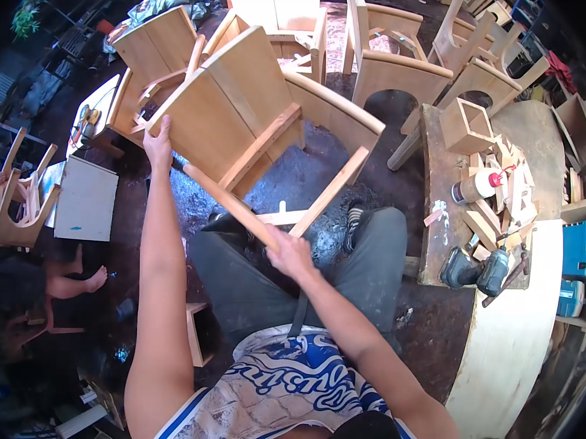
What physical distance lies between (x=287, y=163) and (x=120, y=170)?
4.299 ft

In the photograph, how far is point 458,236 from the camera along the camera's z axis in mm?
554

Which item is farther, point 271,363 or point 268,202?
point 268,202

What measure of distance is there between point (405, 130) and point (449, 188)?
65.9cm

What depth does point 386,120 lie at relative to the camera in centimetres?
122.7

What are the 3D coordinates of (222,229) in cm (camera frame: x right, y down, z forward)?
(-25.8, 3.5, 79.3)

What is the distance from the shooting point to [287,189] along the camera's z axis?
1163 mm

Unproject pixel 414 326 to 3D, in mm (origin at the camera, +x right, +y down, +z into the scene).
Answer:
(683, 580, 1013)

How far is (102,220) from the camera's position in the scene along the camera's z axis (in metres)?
1.28

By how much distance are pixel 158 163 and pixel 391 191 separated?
42.41 inches

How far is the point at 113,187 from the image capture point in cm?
133.3

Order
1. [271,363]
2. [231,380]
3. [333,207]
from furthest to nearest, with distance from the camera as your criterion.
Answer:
[333,207] → [271,363] → [231,380]

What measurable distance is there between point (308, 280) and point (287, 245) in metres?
0.09

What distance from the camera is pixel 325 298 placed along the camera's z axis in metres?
0.45

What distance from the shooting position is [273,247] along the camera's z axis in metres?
0.53

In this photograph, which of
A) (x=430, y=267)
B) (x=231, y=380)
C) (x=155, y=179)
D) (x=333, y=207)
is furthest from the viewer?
(x=333, y=207)

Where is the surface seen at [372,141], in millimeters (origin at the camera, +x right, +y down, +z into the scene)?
(248, -245, 642)

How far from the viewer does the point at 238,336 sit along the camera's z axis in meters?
0.52

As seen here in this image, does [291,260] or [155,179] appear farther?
[291,260]

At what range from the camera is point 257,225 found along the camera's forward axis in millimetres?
549

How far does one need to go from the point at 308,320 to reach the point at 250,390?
10.69 inches

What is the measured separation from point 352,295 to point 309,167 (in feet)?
2.65

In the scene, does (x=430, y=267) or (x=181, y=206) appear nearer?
(x=430, y=267)
